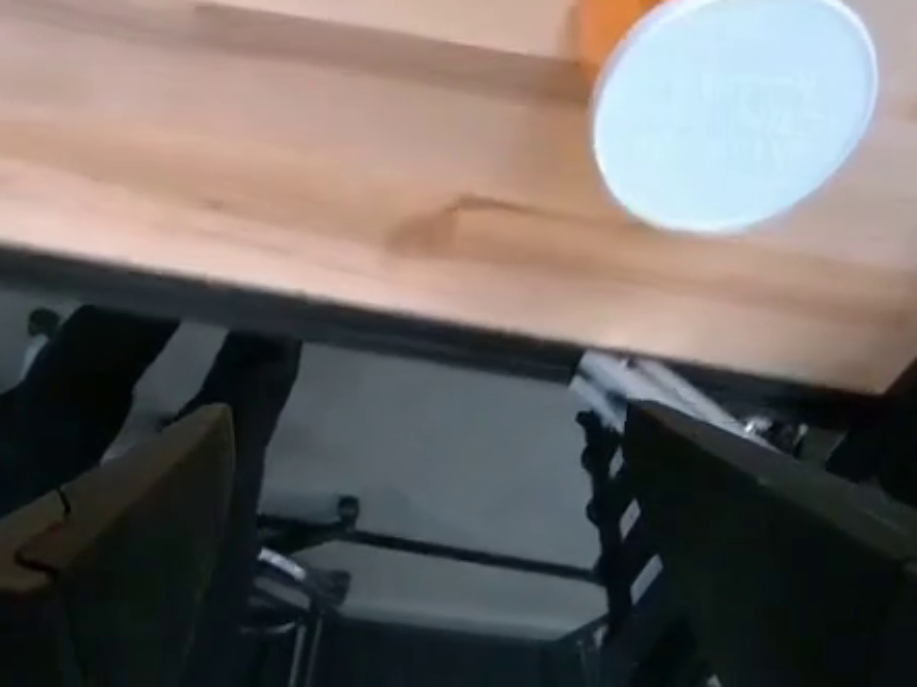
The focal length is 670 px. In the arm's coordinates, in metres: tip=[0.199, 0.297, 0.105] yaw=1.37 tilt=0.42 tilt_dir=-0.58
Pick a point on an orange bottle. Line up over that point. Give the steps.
Orange bottle: at (696, 55)
Going straight down, the gripper lands at: (476, 119)
Offset right in the picture ≈ 0.035 m
Offset up in the picture ≈ 0.045 m
Picture right, in the arm's axes = (cos(yaw), sin(yaw)) = (cos(1.37), sin(1.37)) = (0.199, 0.980)
Picture up, in the arm's axes = (-sin(yaw), cos(yaw)) = (-0.980, 0.199)
Move = offset right × picture right + offset up × picture up = 0.035 × (0.199, 0.980) + 0.045 × (-0.980, 0.199) = (-0.037, 0.043) m
Target = tip + move = (0.199, 0.297) + (-0.037, 0.043) = (0.162, 0.340) m
Length of the move = √((-0.037)² + 0.043²) = 0.057 m
Lined up before moving (within 0.02 m)? 0.057 ≥ 0.02, so no
